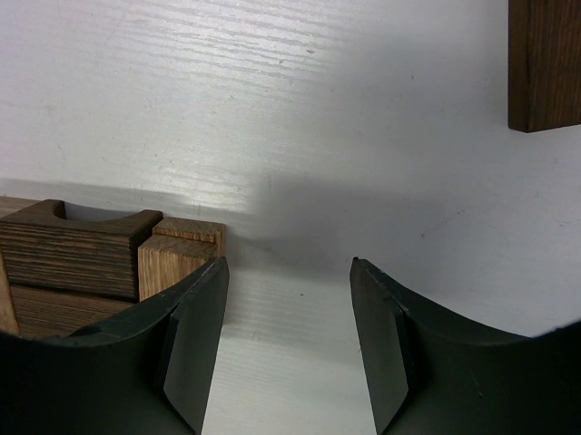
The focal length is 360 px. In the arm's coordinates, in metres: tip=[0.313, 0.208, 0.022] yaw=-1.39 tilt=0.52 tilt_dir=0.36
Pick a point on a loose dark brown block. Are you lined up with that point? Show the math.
Loose dark brown block: at (543, 63)
Going straight down, the gripper lands at: (292, 247)
Offset right in the image ≈ 0.087 m
Offset up in the image ≈ 0.077 m
Image right, in the arm's axes = (cos(yaw), sin(yaw)) = (cos(-1.39), sin(-1.39)) = (0.180, -0.984)
Image up, in the arm's axes = (-sin(yaw), cos(yaw)) = (0.984, 0.180)
Move = offset right · image right + offset up · image up = 0.087 · (0.180, -0.984) + 0.077 · (0.984, 0.180) = (0.091, -0.072) m
Target = tip + move = (0.313, 0.208) + (0.091, -0.072) = (0.404, 0.136) m
Distance to move = √(0.091² + (-0.072)²) = 0.116 m
Lined up (within 0.02 m)? 0.116 ≥ 0.02, so no
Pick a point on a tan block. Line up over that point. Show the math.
Tan block: at (177, 252)
Going straight down, the gripper lands at: (292, 247)
Offset right in the image ≈ -0.043 m
Offset up in the image ≈ 0.009 m
Image right, in the arm's axes = (cos(yaw), sin(yaw)) = (cos(-1.39), sin(-1.39)) = (0.180, -0.984)
Image up, in the arm's axes = (-sin(yaw), cos(yaw)) = (0.984, 0.180)
Move = offset right · image right + offset up · image up = -0.043 · (0.180, -0.984) + 0.009 · (0.984, 0.180) = (0.001, 0.044) m
Target = tip + move = (0.313, 0.208) + (0.001, 0.044) = (0.314, 0.252) m
Distance to move = √(0.001² + 0.044²) = 0.044 m
Lined up to begin with (within 0.02 m)? 0.044 ≥ 0.02, so no
